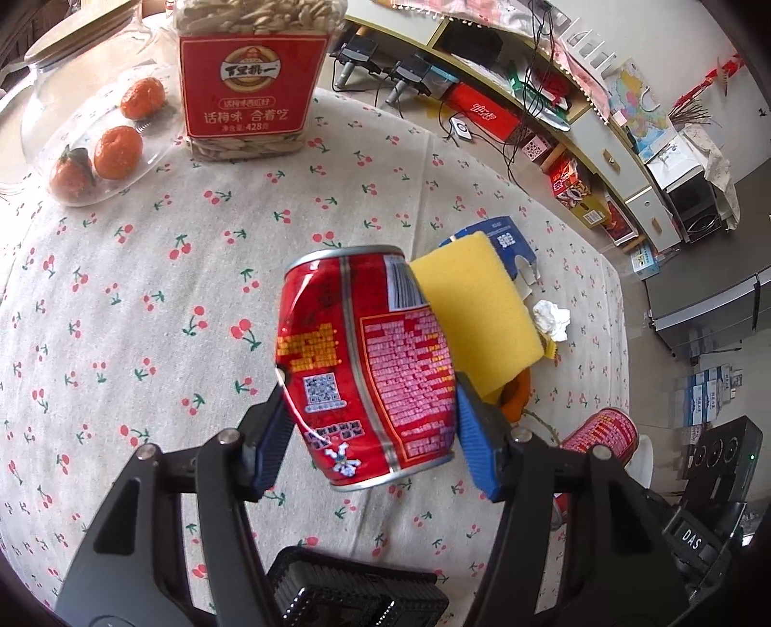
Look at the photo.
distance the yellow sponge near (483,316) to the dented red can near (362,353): 3 inches
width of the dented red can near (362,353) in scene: 2 inches
